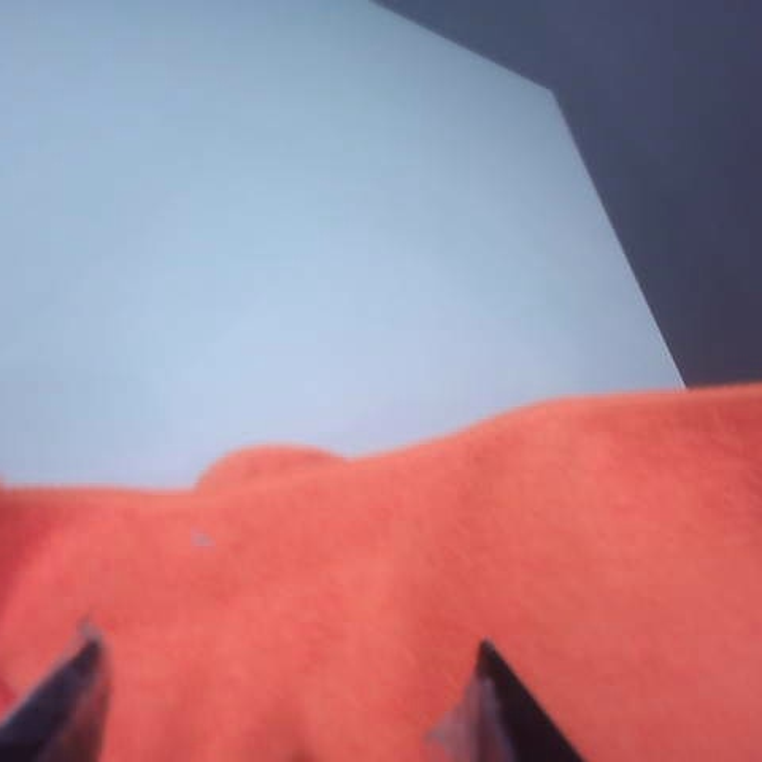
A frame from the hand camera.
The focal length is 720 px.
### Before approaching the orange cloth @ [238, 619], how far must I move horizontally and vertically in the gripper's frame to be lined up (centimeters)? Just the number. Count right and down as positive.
(-1.9, 5.3)

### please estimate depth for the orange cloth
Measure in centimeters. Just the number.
17.1

